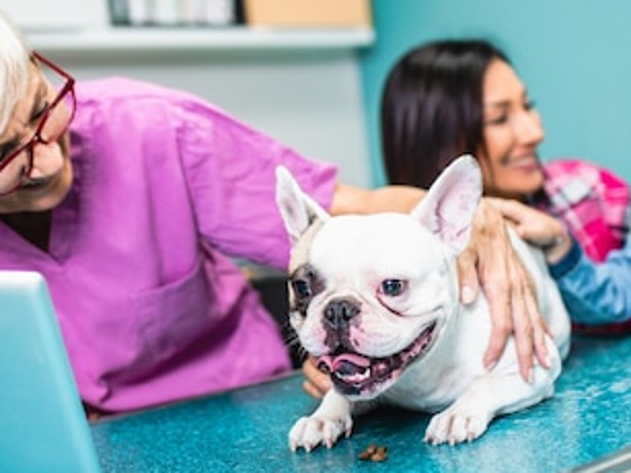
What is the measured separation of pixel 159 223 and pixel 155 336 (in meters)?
0.15

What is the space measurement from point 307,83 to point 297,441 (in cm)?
250

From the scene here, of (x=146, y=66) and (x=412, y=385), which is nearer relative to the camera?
(x=412, y=385)

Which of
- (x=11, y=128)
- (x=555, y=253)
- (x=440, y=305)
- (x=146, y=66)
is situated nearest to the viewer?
(x=440, y=305)

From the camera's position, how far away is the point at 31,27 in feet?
8.55

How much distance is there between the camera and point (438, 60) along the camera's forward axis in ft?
6.04

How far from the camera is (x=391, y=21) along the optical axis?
3.29m

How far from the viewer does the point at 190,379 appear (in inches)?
58.6

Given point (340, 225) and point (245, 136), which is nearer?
point (340, 225)

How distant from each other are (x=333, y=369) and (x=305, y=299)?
88 mm

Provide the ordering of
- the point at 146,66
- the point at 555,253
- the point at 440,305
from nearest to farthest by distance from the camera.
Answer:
the point at 440,305 → the point at 555,253 → the point at 146,66

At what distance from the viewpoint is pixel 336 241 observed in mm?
968

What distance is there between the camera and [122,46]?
2.75 m

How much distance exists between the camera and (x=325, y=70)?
345cm

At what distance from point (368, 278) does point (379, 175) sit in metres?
2.60

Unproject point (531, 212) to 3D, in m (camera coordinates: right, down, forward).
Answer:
(0.27, -0.03, 1.29)

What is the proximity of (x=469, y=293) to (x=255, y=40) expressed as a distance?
2027 millimetres

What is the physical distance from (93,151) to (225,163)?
0.57ft

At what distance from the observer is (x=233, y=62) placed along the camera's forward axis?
10.6 feet

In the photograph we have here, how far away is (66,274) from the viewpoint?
1.37 metres

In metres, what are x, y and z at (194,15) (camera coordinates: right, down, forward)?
(-0.34, -0.62, 2.91)

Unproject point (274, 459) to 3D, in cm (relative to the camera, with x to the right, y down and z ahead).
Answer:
(-4, 21, 97)

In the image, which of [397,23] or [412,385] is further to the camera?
[397,23]
